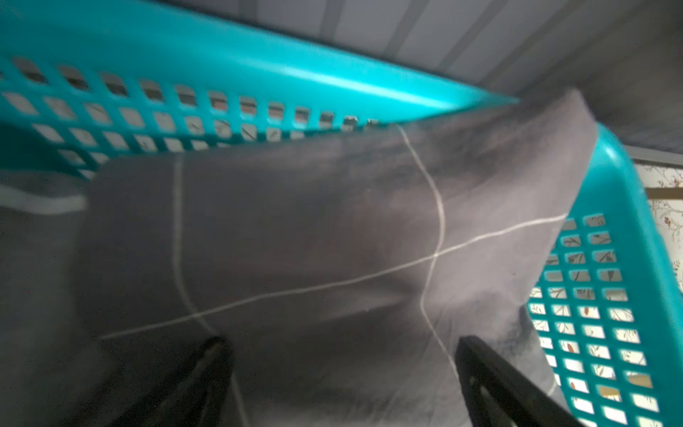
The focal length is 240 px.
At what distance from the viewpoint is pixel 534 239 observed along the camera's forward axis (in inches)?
4.64

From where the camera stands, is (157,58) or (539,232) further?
(539,232)

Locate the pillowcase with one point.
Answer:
(314, 240)

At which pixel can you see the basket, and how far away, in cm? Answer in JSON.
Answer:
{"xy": [259, 59], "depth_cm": 7.9}

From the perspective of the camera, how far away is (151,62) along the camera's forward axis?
73mm

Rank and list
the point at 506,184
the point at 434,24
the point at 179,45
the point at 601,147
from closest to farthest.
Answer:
1. the point at 179,45
2. the point at 506,184
3. the point at 601,147
4. the point at 434,24

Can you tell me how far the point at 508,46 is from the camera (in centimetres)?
20.2

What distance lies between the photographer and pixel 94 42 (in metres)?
0.067

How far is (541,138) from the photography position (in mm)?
107

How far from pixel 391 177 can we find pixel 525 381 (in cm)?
7.5

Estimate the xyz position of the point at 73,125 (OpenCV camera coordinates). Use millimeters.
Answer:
(-98, -30, 88)

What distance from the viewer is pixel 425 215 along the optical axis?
0.101 m

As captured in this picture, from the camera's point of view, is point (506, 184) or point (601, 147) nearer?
point (506, 184)

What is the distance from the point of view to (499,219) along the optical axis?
0.108 meters

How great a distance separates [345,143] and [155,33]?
7.0cm

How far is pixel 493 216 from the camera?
4.19 inches

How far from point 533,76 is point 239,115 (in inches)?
11.26

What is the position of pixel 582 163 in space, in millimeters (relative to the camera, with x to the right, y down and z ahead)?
(116, -22, 114)

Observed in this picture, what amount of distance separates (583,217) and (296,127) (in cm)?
18.6
